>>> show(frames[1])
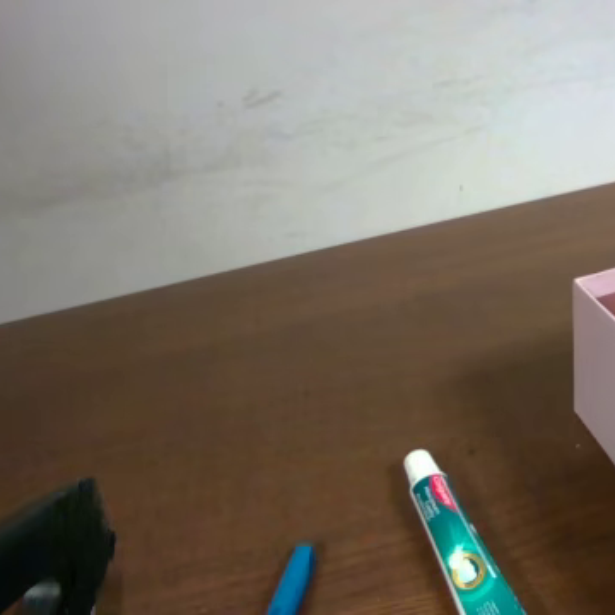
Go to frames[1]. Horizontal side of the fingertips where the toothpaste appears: right
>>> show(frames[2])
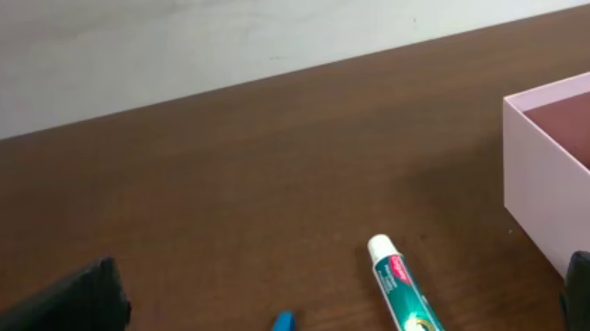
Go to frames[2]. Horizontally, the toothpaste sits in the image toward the right.
